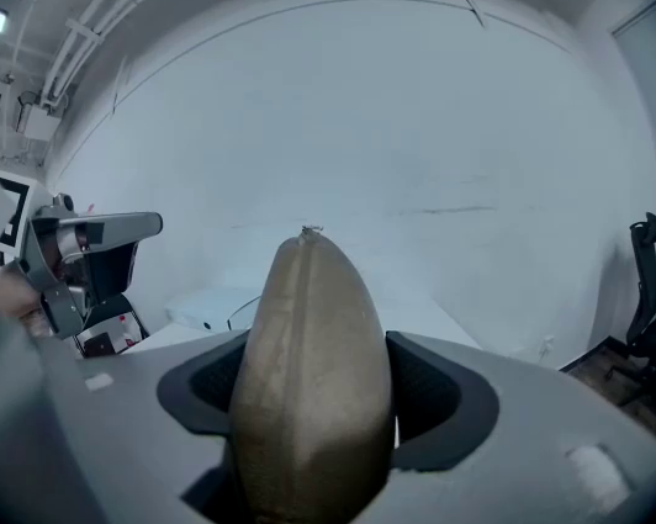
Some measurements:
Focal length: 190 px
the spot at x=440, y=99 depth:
18.5 in
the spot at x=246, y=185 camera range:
25.0 in
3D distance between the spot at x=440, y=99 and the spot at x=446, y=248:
21.5 in
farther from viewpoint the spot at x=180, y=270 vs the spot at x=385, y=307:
the spot at x=180, y=270
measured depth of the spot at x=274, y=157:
23.6 in
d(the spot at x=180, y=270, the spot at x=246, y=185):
21.1 in
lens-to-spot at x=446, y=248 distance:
23.2 in
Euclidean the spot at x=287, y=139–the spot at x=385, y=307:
26.6 in
